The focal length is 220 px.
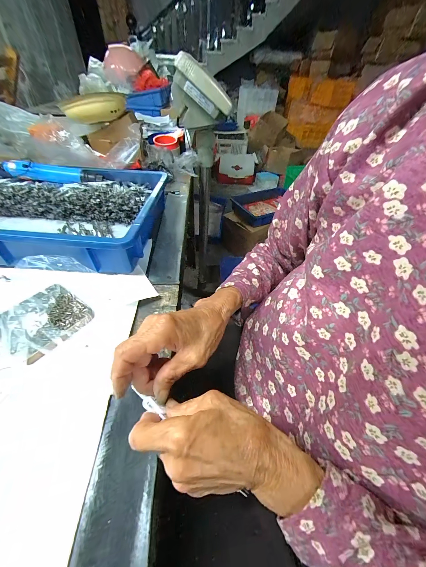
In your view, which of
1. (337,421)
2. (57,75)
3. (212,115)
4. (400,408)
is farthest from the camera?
(57,75)

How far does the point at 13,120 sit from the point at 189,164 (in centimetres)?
57.5

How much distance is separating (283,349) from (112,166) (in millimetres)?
592

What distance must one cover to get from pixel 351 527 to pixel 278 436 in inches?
2.29

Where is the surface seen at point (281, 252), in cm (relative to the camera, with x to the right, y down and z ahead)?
(10.2, -4.6, 33.2)

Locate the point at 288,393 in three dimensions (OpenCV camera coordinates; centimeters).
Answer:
(7.7, 11.2, 22.6)

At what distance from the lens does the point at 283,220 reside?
31.0 cm

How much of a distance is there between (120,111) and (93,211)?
49.8cm

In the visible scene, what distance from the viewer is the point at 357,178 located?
0.175 meters

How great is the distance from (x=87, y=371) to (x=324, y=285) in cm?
28.8

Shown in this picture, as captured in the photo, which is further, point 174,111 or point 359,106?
point 174,111

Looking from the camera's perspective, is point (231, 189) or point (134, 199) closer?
point (134, 199)

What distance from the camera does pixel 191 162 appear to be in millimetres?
747

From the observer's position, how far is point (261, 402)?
25.1cm

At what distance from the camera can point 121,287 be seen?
1.129 ft

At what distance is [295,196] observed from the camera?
0.281 m

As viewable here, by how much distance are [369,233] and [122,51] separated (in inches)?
91.02

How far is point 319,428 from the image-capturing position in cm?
18.3

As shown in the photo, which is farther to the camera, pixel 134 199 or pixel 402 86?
pixel 134 199

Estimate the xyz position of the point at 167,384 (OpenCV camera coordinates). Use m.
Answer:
(-0.042, 0.093, 0.206)

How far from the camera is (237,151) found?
2465 millimetres

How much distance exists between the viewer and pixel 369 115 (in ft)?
0.545

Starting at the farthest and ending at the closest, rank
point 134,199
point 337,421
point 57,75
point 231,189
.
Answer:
point 231,189, point 57,75, point 134,199, point 337,421
